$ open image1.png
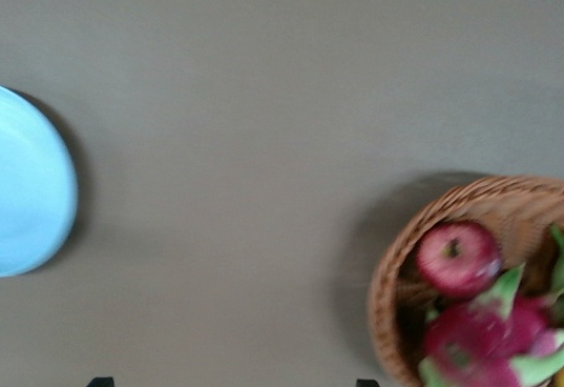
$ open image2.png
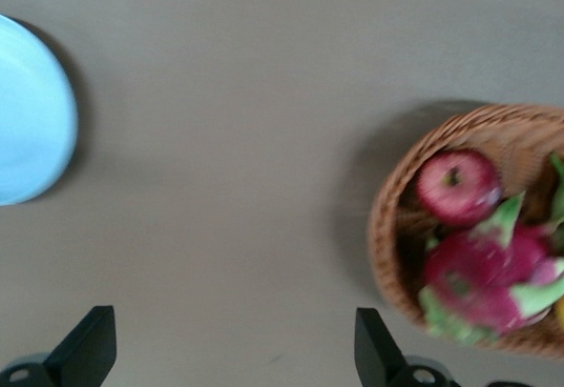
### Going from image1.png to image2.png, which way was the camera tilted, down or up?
down

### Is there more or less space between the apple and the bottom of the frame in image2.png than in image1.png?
more

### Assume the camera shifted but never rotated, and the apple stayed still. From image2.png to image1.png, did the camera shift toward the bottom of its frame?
no

